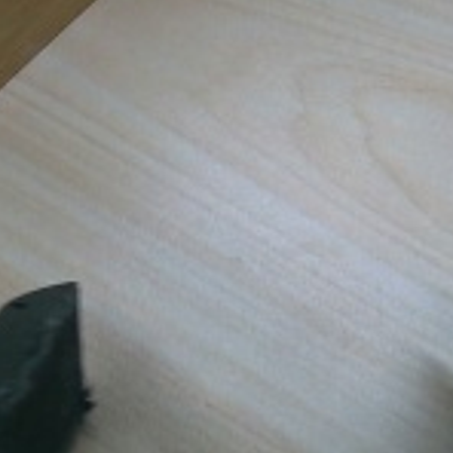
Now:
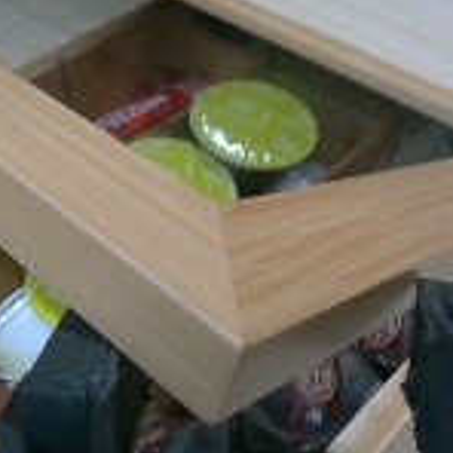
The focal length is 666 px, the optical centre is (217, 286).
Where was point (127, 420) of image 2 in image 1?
on the gripper
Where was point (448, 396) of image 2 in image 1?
on the gripper
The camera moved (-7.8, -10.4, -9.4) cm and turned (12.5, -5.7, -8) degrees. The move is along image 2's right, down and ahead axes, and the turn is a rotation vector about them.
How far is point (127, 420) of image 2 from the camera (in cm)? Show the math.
Match in image 1: it moves with the camera, so can't triangulate
Depth ≈ 8.4 cm
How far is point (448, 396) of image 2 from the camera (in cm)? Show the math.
Match in image 1: it moves with the camera, so can't triangulate
Depth ≈ 8.2 cm
